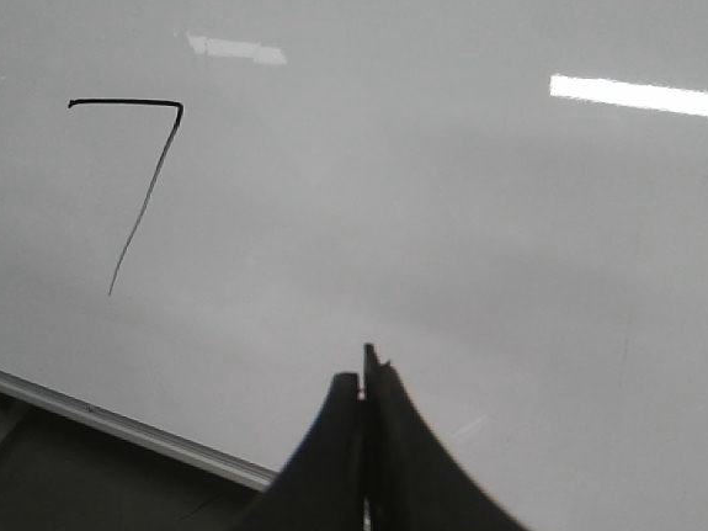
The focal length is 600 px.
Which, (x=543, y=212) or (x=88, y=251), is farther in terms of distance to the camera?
(x=88, y=251)

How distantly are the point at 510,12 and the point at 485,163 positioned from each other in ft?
0.26

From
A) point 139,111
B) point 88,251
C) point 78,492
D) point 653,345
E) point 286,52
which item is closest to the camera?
point 653,345

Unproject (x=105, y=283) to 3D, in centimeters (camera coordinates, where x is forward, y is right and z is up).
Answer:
(45.8, -18.6, -1.4)

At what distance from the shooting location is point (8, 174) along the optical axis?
47.0 cm

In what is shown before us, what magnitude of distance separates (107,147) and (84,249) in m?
0.08

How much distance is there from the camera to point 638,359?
1.076 feet

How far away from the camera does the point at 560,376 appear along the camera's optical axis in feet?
1.13

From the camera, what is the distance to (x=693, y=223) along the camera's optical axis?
304 mm

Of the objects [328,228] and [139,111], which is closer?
[328,228]

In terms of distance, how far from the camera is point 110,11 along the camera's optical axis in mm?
407

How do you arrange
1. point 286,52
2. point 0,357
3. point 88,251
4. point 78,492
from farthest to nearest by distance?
point 78,492, point 0,357, point 88,251, point 286,52

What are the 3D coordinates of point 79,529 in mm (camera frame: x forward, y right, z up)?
(1120, -496, -475)

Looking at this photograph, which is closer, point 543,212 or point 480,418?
point 543,212

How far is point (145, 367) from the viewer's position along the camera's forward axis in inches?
18.20

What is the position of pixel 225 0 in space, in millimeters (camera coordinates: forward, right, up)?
(374, -79, 164)

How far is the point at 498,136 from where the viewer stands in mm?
329

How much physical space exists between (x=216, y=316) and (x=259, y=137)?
0.426 feet

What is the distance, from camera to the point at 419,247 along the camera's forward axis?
1.181ft

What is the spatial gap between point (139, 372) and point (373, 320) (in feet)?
0.65

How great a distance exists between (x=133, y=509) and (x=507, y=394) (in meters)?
1.00

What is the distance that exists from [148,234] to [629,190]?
12.34 inches

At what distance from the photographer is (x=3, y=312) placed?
50.5cm
